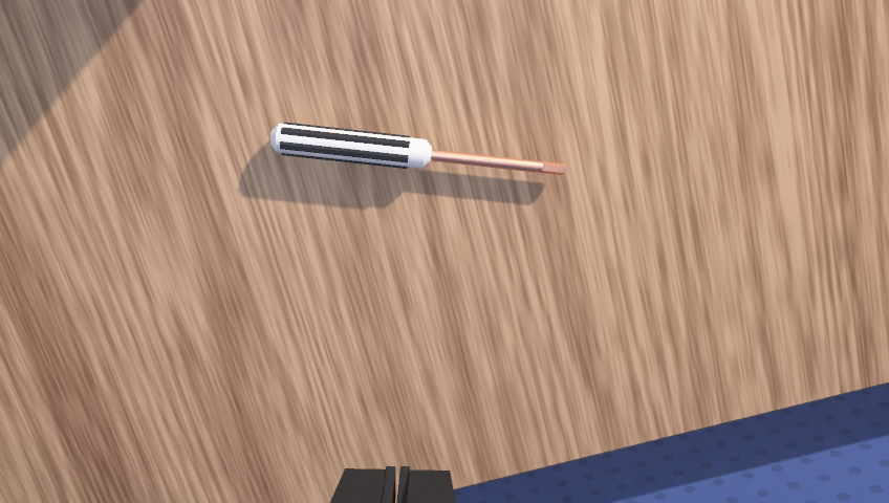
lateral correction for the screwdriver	Left: 1.7 cm.
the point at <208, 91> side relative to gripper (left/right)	Left.
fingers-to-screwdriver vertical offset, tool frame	Up: 3.5 cm.
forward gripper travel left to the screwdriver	19.4 cm.
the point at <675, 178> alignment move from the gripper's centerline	Right: 11.7 cm / up: 2.0 cm.
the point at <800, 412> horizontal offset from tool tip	Right: 24.4 cm.
